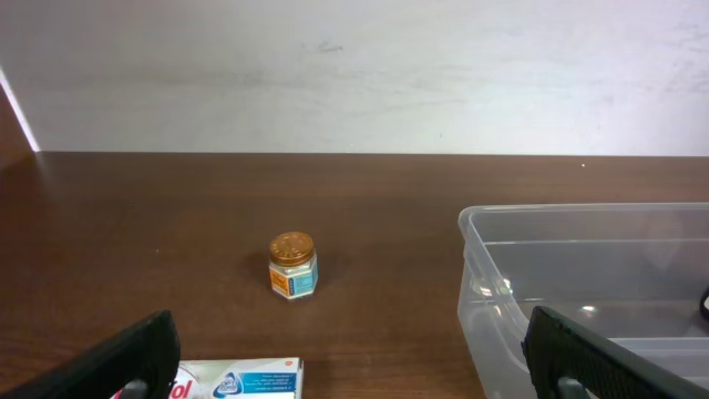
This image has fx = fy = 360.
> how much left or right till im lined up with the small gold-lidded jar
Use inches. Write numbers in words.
Left two inches
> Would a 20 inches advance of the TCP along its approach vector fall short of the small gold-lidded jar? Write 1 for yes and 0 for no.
0
